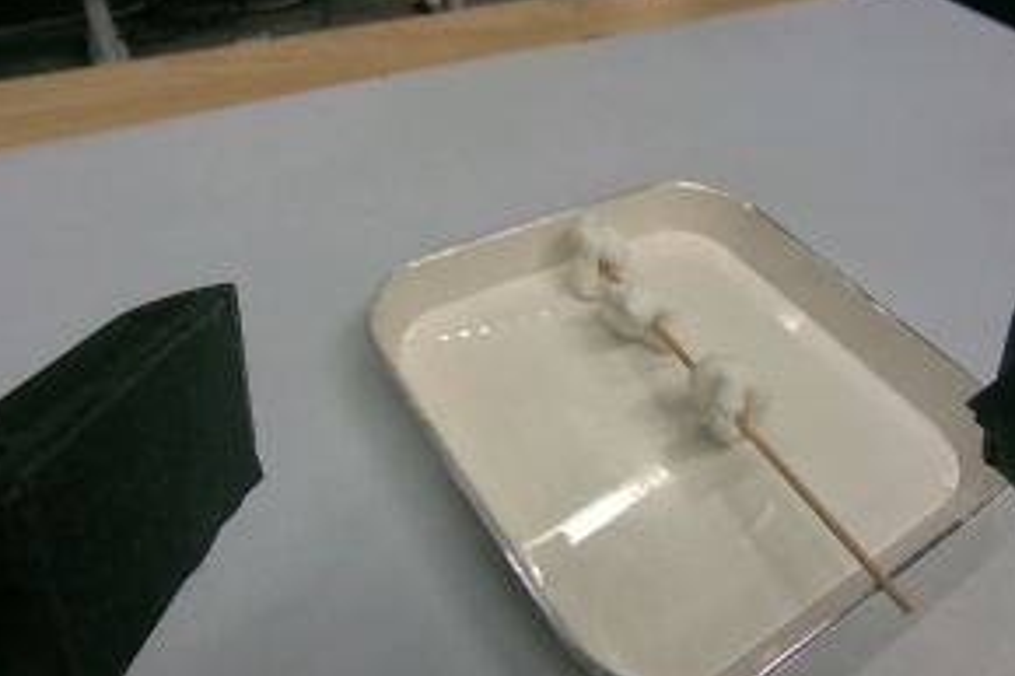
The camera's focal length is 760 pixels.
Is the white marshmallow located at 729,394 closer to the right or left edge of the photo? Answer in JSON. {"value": "right"}
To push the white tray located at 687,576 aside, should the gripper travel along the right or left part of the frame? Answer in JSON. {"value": "right"}
